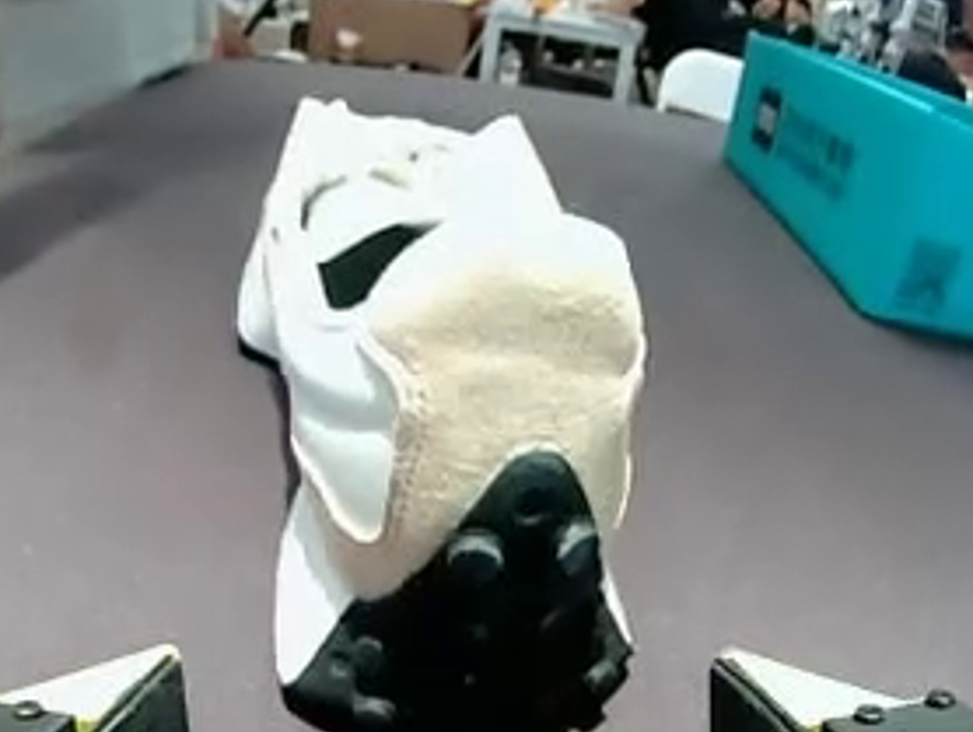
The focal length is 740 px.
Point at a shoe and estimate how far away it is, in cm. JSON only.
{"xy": [453, 323], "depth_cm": 12.8}
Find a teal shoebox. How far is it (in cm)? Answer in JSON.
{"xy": [950, 218], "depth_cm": 37.5}
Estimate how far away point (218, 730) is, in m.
0.162
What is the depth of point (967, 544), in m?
0.248
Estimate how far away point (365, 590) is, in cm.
15.3
